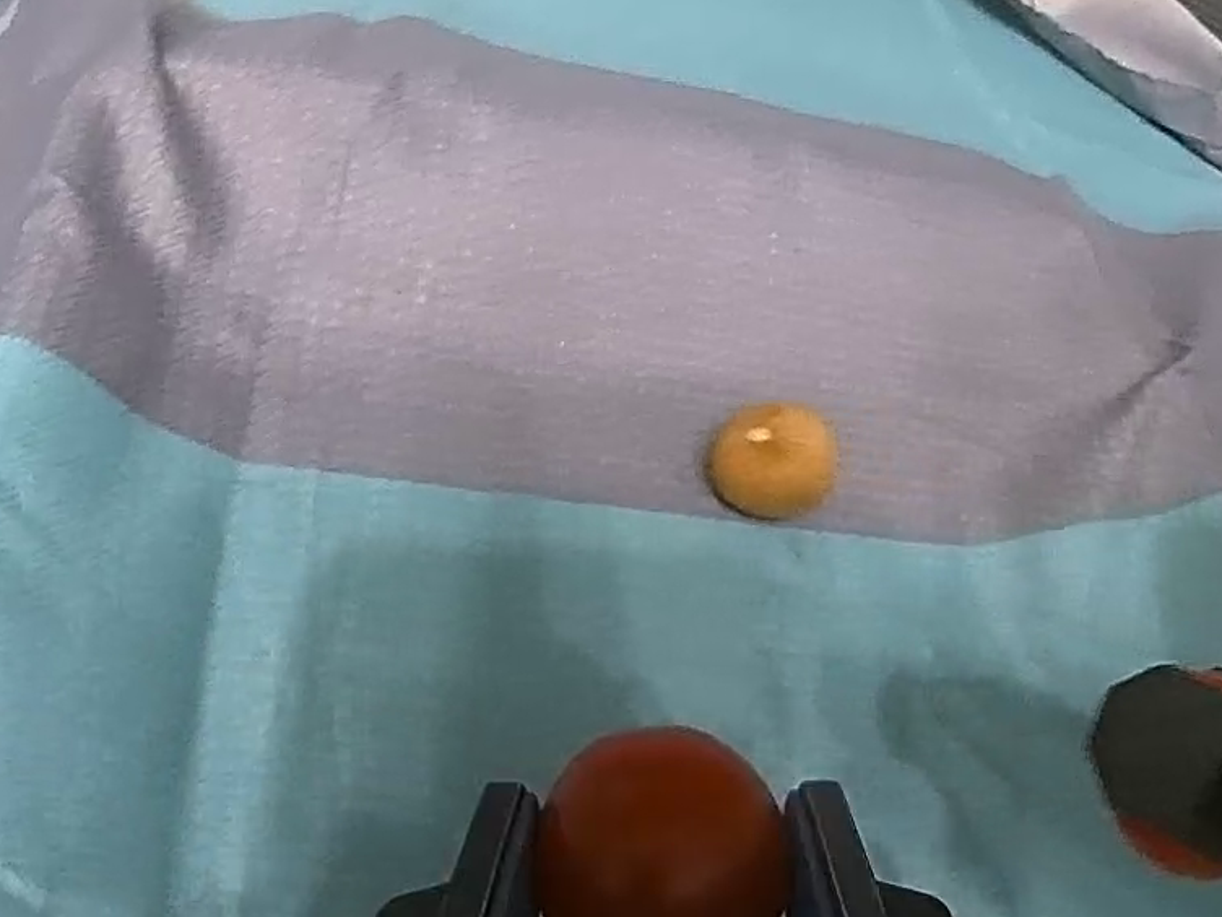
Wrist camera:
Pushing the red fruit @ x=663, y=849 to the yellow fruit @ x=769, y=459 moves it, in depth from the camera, farther
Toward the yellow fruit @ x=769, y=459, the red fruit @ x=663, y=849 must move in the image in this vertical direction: up.
